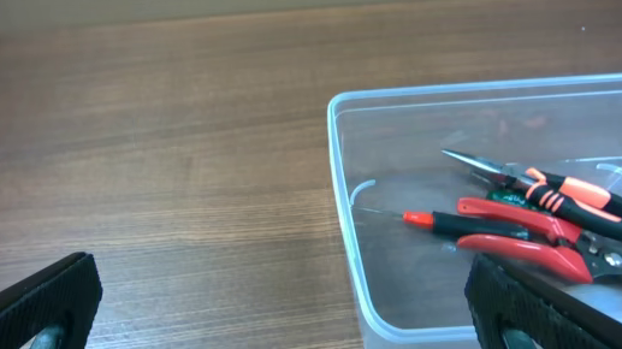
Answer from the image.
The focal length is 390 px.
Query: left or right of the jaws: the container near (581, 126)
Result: Pretty sure it's right.
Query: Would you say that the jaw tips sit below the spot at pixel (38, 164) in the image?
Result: Yes.
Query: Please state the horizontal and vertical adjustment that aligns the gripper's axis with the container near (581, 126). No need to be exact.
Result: Move 0.26 m to the right and 0.08 m down.
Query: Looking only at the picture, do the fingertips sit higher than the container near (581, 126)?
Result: No.
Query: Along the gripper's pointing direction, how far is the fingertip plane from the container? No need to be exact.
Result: About 0.25 m, forward only.
